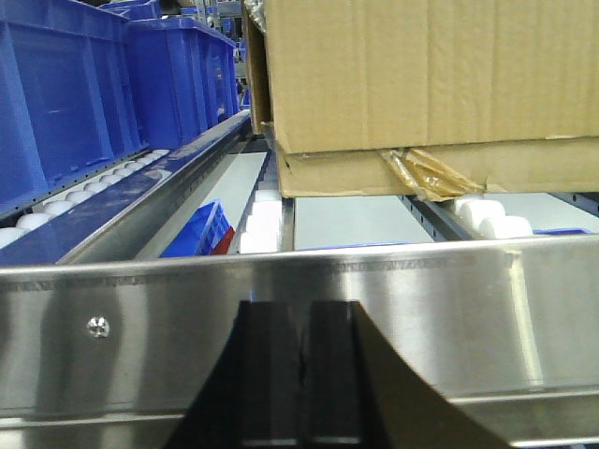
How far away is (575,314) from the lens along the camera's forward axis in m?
0.19

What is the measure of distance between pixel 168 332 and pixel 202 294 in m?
0.02

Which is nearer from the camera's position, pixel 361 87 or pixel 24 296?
pixel 24 296

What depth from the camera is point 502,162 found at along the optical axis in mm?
328

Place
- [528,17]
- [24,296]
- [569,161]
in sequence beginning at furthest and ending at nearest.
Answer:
1. [569,161]
2. [528,17]
3. [24,296]

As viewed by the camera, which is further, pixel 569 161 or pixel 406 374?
pixel 569 161

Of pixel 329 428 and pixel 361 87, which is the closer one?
pixel 329 428

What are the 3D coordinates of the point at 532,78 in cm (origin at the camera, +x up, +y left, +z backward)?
(8.5, -15.2, -30.6)

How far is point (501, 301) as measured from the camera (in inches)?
7.24

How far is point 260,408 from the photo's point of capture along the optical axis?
0.07m

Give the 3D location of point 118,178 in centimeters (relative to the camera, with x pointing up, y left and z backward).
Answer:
(3.2, 18.9, -49.0)

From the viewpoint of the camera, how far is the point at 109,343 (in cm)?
17.9

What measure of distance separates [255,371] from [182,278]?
0.323 feet

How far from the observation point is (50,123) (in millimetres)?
399

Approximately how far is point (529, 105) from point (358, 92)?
0.11m

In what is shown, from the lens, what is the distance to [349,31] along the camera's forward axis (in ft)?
1.02

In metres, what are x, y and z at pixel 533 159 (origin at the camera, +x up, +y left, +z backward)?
(0.034, -0.162, -0.324)

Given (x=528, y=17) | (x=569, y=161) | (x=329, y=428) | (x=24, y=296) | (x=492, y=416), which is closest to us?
(x=329, y=428)

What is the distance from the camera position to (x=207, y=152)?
48.3 centimetres

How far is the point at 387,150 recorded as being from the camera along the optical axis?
332mm

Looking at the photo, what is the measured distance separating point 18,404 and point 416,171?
26.6 centimetres

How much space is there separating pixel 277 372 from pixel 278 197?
28.2 centimetres

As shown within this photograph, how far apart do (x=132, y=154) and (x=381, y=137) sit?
36.1 centimetres
